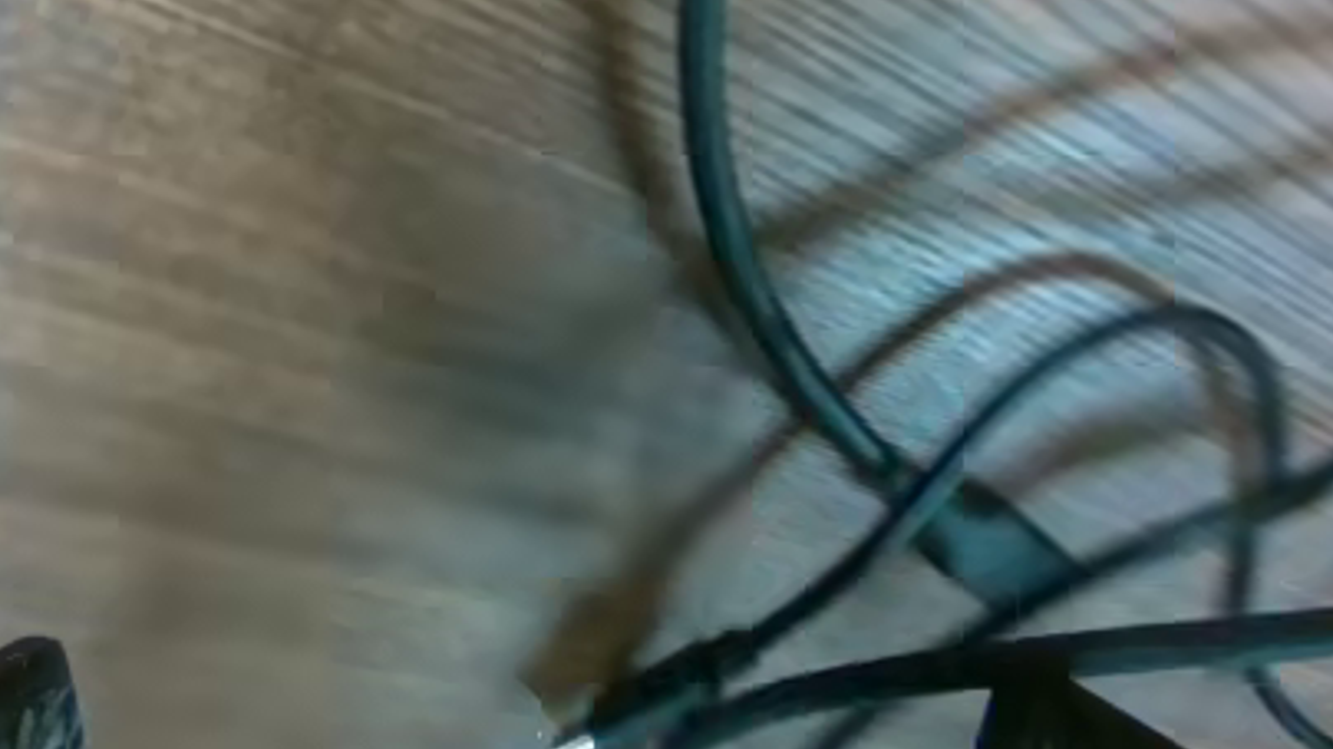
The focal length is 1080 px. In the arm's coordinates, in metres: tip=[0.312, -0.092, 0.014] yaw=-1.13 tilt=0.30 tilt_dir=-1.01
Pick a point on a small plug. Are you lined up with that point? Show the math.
Small plug: at (641, 707)
Spot straight below the gripper: (465, 542)
Gap right in the image ~ 0.023 m
Gap up in the image ~ -0.032 m
Image right, in the arm's axes = (cos(yaw), sin(yaw)) = (cos(-1.13), sin(-1.13)) = (0.427, -0.904)
Image up, in the arm's axes = (-sin(yaw), cos(yaw)) = (0.904, 0.427)
Move = gap right * image right + gap up * image up = 0.023 * (0.427, -0.904) + (-0.032) * (0.904, 0.427) = (-0.019, -0.034) m
New position = tip + move = (0.312, -0.092) + (-0.019, -0.034) = (0.293, -0.126) m
Length of the move = sqrt((-0.019)**2 + (-0.034)**2) = 0.039 m
Lined up (within 0.02 m)? 0.039 >= 0.02, so no
